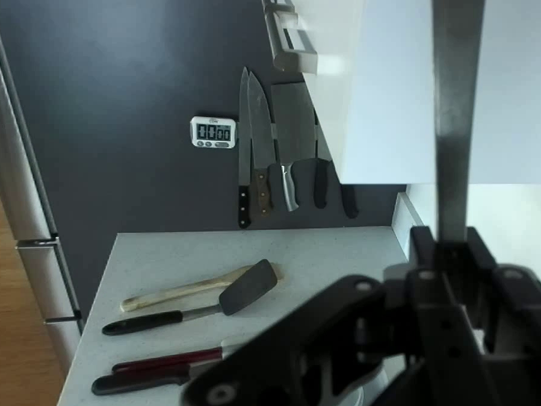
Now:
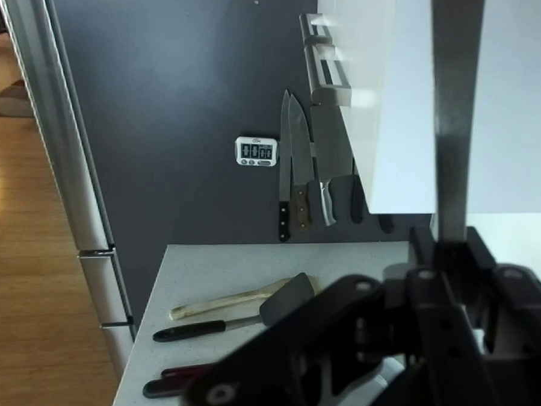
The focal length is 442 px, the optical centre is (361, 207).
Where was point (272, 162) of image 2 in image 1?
[230, 144]
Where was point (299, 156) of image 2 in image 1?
[260, 138]
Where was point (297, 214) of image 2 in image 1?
[258, 199]
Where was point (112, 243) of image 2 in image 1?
[54, 232]
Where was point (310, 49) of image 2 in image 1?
[271, 16]
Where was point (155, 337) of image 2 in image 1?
[105, 330]
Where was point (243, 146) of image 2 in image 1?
[199, 126]
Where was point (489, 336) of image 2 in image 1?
on the gripper
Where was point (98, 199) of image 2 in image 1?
[38, 185]
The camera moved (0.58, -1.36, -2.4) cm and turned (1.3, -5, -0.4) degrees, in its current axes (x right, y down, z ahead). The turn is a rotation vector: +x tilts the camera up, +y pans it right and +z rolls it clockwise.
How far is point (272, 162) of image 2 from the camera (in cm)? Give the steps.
Same point in image 1: (230, 144)
Lens distortion: small
With the camera's turn undone = (230, 144) rotated by (-1.3, 5, 0.4) degrees = (272, 155)
Shift in y = 155 − 162 = -7 px, too small to triangulate
Depth ≈ 97.0 cm
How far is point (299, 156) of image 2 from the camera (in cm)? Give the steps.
Same point in image 1: (260, 138)
Lens distortion: small
With the camera's turn undone = (260, 138) rotated by (-1.3, 5, 0.4) degrees = (301, 149)
Shift in y = 149 − 156 = -7 px, too small to triangulate
Depth ≈ 97.8 cm
